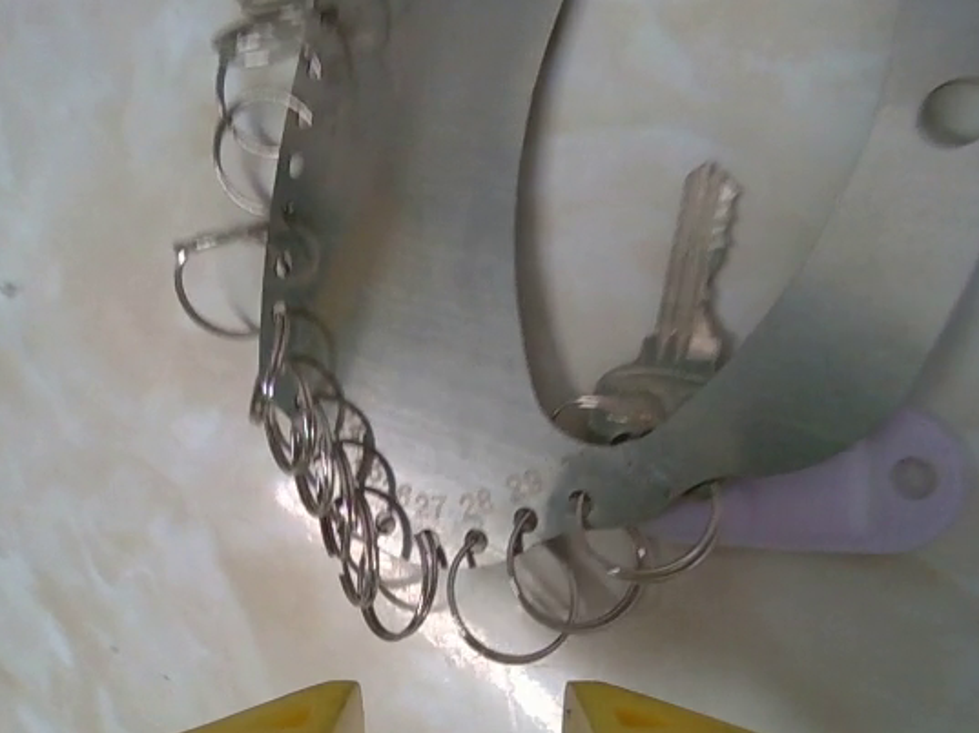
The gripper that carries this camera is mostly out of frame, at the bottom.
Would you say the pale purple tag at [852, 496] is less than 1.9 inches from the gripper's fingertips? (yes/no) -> no
